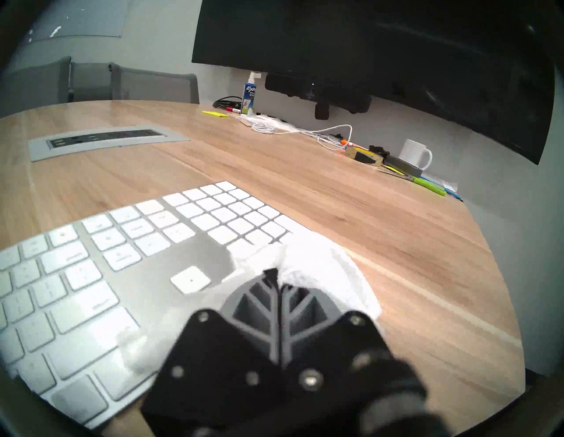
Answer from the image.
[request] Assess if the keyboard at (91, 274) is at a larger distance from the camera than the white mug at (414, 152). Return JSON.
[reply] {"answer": false}
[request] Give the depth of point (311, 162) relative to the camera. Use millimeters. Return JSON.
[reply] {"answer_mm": 435}
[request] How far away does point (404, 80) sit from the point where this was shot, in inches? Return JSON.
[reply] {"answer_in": 25.5}
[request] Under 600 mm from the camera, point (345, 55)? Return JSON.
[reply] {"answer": false}
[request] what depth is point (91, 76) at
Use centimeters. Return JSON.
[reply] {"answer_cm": 154.6}
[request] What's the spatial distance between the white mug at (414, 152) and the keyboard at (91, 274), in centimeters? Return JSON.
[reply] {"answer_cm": 86.2}
